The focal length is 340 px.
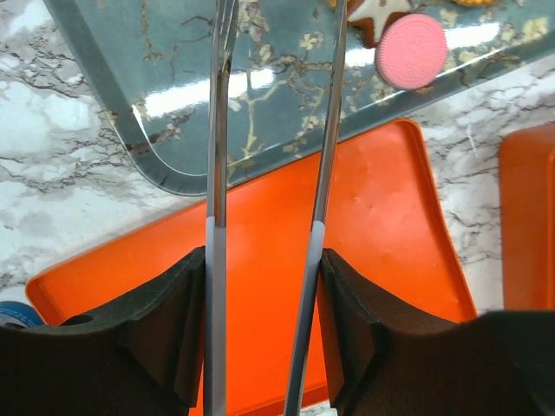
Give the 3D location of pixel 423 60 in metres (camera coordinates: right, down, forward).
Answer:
(0.091, -0.096, 0.214)

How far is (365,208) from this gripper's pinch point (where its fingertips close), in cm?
13.1

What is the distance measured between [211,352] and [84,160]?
0.642 feet

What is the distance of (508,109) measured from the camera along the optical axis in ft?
0.78

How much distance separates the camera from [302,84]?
22.8cm

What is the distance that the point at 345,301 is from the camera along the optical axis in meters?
0.09

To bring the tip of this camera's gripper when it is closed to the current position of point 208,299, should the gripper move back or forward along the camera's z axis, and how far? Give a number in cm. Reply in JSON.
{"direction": "back", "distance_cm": 2.4}

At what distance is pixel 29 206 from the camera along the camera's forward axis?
25.8 cm

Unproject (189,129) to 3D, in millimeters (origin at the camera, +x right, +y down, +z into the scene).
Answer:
(-64, -58, 237)

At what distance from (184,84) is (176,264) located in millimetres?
155

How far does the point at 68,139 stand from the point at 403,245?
263mm

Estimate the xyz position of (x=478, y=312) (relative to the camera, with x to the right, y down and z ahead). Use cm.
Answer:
(16.8, 8.5, 28.6)

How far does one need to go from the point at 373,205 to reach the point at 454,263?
0.08 m

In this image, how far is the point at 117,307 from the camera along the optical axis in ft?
0.27

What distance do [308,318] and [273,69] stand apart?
0.17 m

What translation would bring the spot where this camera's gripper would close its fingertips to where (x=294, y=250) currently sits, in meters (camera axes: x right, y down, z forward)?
(0.018, 0.011, 0.118)

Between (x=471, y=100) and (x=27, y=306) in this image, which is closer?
(x=471, y=100)

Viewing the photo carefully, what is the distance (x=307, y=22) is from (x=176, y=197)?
0.15 metres

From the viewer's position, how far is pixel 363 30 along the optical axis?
0.21 metres

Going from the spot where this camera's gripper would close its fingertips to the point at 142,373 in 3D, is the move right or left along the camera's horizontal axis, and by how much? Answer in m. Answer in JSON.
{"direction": "left", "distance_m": 0.022}

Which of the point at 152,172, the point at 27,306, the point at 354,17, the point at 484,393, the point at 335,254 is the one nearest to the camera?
the point at 484,393

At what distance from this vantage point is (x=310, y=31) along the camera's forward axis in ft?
0.71

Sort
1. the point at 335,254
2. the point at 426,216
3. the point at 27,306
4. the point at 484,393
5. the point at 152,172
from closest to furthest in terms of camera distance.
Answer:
the point at 484,393 → the point at 335,254 → the point at 152,172 → the point at 426,216 → the point at 27,306

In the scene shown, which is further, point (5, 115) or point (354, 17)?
point (5, 115)

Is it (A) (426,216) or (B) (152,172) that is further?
(A) (426,216)

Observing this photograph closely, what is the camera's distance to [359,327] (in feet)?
0.23

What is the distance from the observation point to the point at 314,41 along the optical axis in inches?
8.66
